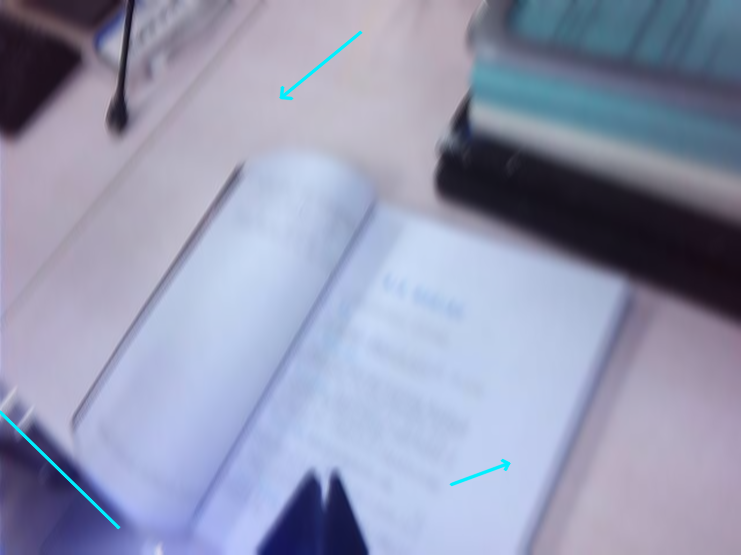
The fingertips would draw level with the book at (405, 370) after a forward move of 195 mm.
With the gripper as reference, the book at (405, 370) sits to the right.
